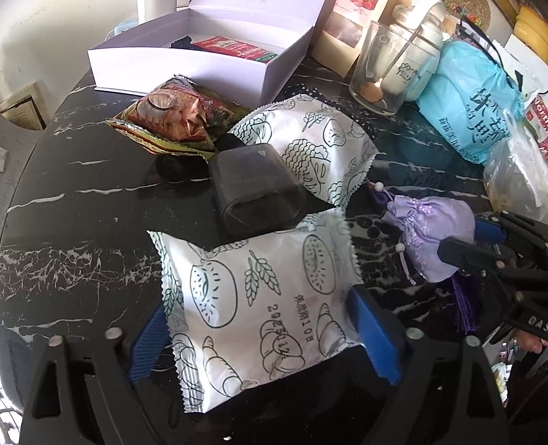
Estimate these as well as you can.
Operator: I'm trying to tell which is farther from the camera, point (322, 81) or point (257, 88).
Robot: Point (322, 81)
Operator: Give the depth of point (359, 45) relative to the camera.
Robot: Approximately 26.9 cm
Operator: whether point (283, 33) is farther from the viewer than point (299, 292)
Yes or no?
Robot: Yes
